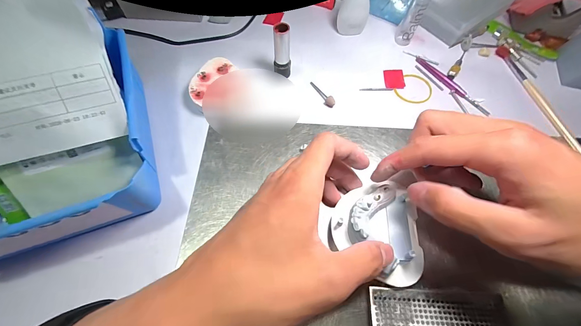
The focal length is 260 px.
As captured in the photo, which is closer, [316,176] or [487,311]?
[316,176]

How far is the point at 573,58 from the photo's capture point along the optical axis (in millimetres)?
297

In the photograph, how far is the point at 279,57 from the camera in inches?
10.88

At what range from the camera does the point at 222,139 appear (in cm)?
25.6

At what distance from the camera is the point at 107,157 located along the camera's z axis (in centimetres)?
20.6

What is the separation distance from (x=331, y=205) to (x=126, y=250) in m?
0.170

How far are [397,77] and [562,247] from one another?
217 millimetres

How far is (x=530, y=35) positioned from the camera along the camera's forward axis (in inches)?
12.87

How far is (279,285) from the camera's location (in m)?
0.125

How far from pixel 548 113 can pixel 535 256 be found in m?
0.223

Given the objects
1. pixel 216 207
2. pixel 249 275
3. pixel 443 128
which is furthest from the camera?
pixel 216 207

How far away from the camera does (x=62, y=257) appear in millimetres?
201

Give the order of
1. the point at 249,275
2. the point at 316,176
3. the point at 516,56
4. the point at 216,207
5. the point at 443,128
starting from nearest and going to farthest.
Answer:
the point at 249,275
the point at 316,176
the point at 443,128
the point at 216,207
the point at 516,56

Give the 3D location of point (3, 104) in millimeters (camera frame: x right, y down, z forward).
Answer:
(-185, -38, 168)

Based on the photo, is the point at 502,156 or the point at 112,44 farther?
the point at 112,44

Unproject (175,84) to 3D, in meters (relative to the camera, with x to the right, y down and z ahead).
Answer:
(-0.128, -0.087, 0.288)

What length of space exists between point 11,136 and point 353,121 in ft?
0.888

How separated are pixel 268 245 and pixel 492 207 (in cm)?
12.3

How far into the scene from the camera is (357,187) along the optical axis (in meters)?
0.224

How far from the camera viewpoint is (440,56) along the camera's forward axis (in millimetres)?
314

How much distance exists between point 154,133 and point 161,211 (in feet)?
0.268

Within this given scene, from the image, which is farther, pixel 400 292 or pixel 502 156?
pixel 400 292

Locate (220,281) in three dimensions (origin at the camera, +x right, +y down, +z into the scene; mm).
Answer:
(-34, 57, 125)
